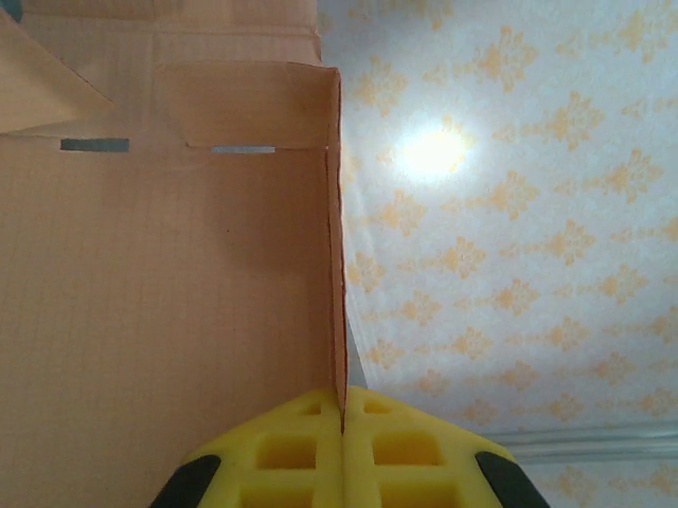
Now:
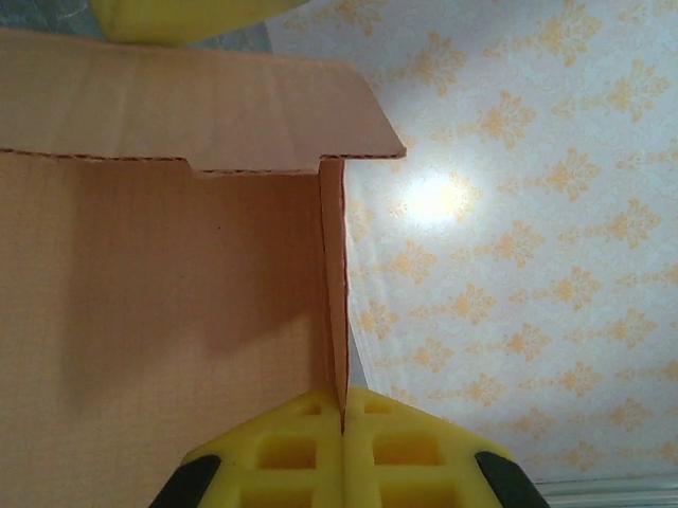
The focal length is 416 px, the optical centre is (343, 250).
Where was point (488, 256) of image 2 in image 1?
[480, 208]
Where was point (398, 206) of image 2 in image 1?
[387, 154]
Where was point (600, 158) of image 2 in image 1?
[604, 103]
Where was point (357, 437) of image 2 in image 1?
on the gripper
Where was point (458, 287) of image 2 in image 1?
[447, 240]
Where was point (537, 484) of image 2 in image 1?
[518, 433]
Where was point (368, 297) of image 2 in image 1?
[354, 250]
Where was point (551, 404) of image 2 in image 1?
[536, 358]
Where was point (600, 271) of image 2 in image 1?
[595, 225]
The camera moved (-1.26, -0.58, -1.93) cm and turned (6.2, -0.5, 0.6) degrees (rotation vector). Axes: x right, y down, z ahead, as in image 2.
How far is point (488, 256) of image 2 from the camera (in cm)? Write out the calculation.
In image 1: (480, 208)
Lens distortion: small
Without the rotation = (480, 208) rotated by (-6.2, 0.5, -0.6) degrees = (483, 252)
Parallax in x = 483 - 488 = -5 px, too small to triangulate
Estimated depth ≈ 49.4 cm
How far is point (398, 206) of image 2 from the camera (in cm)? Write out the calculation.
In image 1: (387, 154)
Lens distortion: small
Without the rotation = (387, 154) rotated by (-6.2, 0.5, -0.6) degrees = (389, 200)
Parallax in x = 389 - 398 = -9 px, too small to triangulate
Estimated depth ≈ 48.0 cm
